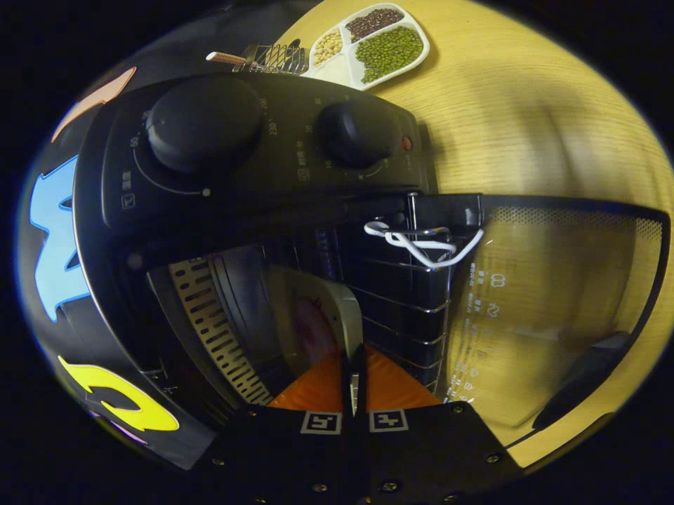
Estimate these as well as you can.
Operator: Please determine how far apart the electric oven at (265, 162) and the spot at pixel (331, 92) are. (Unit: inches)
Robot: 2.2 in
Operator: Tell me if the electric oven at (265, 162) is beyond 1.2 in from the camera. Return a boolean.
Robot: True
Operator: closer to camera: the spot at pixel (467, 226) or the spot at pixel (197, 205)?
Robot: The spot at pixel (197, 205)
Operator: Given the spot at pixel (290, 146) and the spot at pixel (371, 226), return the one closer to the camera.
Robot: The spot at pixel (290, 146)
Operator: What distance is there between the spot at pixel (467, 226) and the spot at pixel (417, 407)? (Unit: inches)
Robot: 3.8 in
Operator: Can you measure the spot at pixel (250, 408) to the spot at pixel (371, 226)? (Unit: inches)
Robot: 4.2 in
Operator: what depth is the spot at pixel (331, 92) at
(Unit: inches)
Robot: 3.2 in
